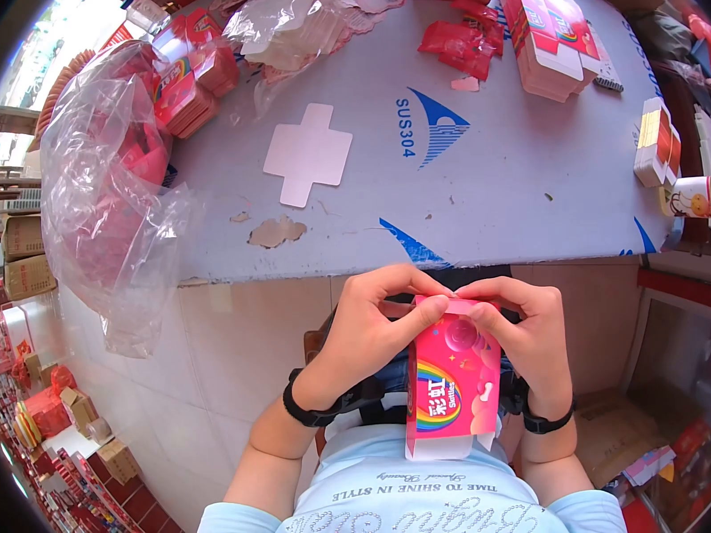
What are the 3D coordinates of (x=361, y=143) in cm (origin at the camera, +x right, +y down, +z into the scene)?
(0.5, -13.6, 28.1)

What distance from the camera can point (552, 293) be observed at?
0.532 feet

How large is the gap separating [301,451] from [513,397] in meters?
0.26

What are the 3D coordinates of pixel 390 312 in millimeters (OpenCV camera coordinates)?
(32, 42, 246)

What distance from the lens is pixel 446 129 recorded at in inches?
10.53

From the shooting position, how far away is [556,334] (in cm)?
16.0

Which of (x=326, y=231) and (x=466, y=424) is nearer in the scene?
(x=466, y=424)

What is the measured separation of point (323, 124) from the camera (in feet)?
0.93

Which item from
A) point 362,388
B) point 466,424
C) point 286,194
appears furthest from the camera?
point 286,194

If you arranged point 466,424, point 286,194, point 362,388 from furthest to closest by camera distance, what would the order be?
point 286,194
point 362,388
point 466,424

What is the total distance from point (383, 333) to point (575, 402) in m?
1.25

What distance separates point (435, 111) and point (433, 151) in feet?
0.17

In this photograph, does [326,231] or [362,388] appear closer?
[362,388]

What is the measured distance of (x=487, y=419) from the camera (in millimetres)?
184

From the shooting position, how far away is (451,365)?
19.7cm

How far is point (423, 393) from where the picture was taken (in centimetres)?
19.7

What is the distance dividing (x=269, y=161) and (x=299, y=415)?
0.912 ft

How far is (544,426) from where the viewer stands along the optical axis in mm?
195

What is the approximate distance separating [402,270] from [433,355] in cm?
7.1

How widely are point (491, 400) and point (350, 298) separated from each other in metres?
0.15

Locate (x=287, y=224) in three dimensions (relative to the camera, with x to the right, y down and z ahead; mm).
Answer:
(-78, -48, 303)

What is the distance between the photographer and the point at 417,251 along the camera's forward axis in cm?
28.9

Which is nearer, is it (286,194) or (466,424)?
(466,424)
